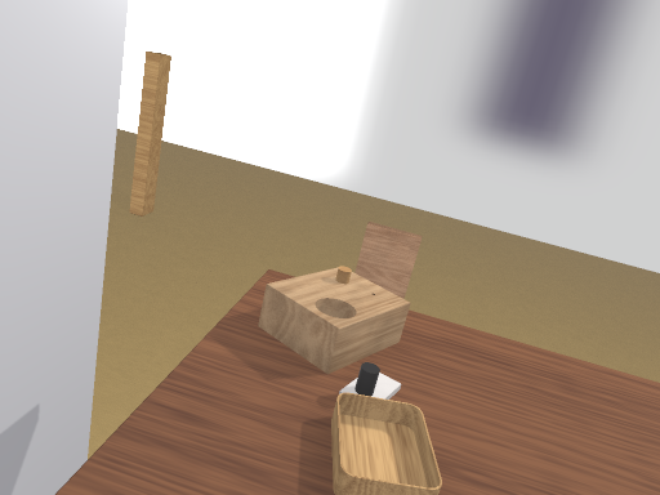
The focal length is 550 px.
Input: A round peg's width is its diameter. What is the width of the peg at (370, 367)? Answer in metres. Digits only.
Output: 0.02
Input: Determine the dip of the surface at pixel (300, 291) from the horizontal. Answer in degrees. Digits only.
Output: 0
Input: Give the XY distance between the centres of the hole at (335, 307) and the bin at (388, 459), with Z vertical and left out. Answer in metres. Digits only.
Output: 0.19
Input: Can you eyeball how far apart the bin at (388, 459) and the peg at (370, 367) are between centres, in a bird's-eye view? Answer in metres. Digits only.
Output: 0.10
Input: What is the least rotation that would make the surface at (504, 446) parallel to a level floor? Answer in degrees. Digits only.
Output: 0
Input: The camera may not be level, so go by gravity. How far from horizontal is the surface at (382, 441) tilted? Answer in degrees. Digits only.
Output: 0
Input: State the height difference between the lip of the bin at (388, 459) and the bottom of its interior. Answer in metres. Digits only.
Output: 0.03
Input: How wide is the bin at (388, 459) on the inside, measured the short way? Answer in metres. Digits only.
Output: 0.09
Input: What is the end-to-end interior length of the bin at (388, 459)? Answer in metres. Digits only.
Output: 0.12
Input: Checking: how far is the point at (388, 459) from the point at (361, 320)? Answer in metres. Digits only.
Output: 0.18
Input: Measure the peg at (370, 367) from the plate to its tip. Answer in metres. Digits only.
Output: 0.03
